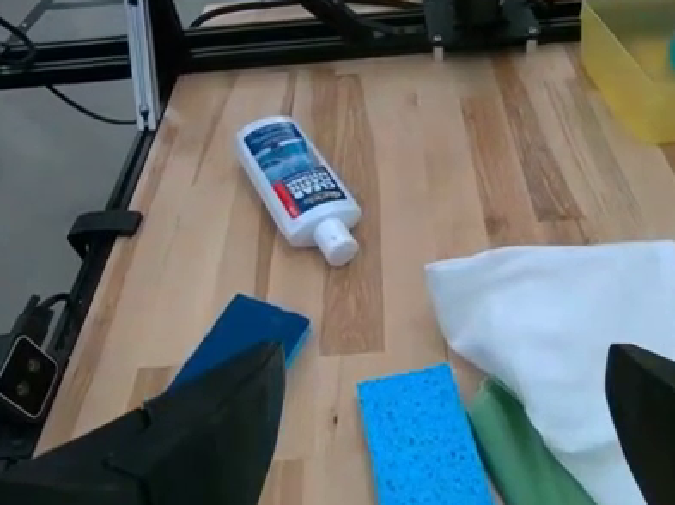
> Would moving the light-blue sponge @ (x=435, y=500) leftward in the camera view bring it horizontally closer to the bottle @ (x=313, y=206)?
yes
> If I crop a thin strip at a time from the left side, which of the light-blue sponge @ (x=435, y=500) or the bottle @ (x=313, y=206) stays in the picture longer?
the light-blue sponge
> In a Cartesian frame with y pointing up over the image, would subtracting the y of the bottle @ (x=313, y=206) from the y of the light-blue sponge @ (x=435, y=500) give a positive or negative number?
negative
